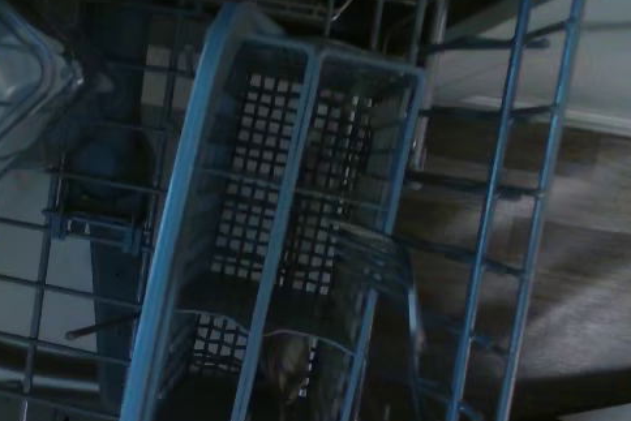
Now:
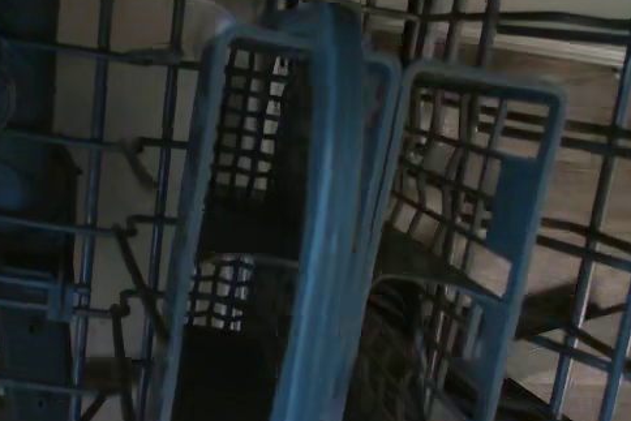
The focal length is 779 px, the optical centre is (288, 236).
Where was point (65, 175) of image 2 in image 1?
[145, 158]
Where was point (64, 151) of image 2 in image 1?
[146, 142]
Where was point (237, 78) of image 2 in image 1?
[270, 95]
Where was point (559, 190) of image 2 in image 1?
out of view
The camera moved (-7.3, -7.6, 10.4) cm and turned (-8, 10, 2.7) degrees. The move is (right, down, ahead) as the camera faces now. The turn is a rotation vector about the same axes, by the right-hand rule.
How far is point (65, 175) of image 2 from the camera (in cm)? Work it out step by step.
Same point in image 1: (145, 158)
Lens distortion: small
With the camera's turn undone = (145, 158) rotated by (8, -10, -2.7) degrees = (-14, 50)
Parallax in y = 50 - 175 = -125 px
Pixels from centre = 50 - 236 = -186 px
Depth = (focal length * move down - pixels from centre * move ahead) / parallax = (779 * (-7.6) - (-186) * 10.4) / (-125) = (-5920.4 - (-1934.4)) / (-125) = -3986 / (-125) = 31.9 cm
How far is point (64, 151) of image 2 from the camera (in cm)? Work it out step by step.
Same point in image 1: (146, 142)
Lens distortion: small
With the camera's turn undone = (146, 142) rotated by (8, -10, -2.7) degrees = (-14, 32)
Parallax in y = 32 - 151 = -119 px
Pixels from centre = 32 - 236 = -204 px
Depth = (focal length * move down - pixels from centre * move ahead) / parallax = (779 * (-7.6) - (-204) * 10.4) / (-119) = (-5920.4 - (-2121.6)) / (-119) = -3798.8 / (-119) = 31.9 cm
